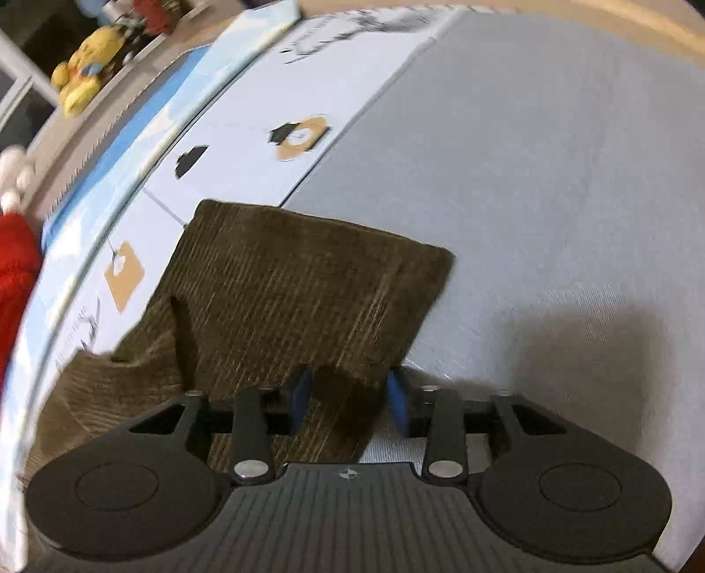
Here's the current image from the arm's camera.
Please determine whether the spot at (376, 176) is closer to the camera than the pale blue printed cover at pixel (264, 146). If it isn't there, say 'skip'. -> Yes.
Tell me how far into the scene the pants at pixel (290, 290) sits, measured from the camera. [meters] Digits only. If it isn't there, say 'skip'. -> 0.170
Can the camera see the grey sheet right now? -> Yes.
